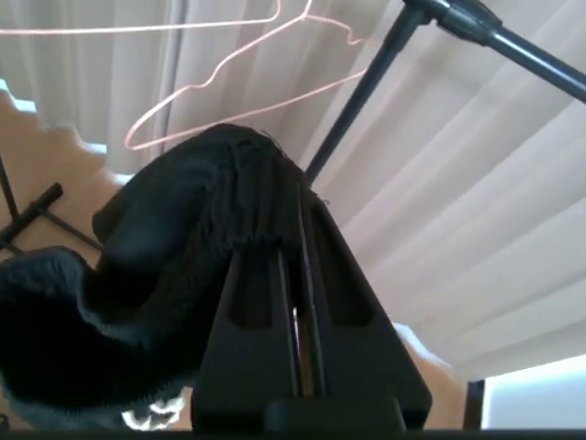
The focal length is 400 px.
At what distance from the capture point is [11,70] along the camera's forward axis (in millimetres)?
1356

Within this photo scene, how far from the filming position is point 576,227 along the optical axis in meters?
0.955

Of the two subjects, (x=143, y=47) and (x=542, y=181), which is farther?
(x=143, y=47)

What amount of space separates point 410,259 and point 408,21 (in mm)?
948

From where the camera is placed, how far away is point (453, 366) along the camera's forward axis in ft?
5.222

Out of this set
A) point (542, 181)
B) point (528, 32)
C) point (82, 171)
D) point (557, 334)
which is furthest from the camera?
point (82, 171)

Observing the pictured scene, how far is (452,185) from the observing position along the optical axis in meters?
1.006

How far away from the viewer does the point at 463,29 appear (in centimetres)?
37.2

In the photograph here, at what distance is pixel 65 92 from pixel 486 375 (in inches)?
71.98

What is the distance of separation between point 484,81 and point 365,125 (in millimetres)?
282

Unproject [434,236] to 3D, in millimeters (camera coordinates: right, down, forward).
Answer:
(388, 46, 1145)

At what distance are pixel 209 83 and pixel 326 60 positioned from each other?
0.335m

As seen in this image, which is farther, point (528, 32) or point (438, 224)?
point (438, 224)

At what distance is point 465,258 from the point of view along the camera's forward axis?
1164 millimetres

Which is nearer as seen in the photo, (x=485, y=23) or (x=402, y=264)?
(x=485, y=23)

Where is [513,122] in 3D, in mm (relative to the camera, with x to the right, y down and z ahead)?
(440, -195, 840)

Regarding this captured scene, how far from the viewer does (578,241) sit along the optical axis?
38.56 inches

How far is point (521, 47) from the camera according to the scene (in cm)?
37.3

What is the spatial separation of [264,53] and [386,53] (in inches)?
22.31

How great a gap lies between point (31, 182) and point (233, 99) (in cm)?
87.0

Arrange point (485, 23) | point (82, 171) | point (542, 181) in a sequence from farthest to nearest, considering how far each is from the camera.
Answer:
point (82, 171)
point (542, 181)
point (485, 23)

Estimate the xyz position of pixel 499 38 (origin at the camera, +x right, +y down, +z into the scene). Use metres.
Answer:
(0.183, -0.161, 0.371)

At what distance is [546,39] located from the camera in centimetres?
70.9
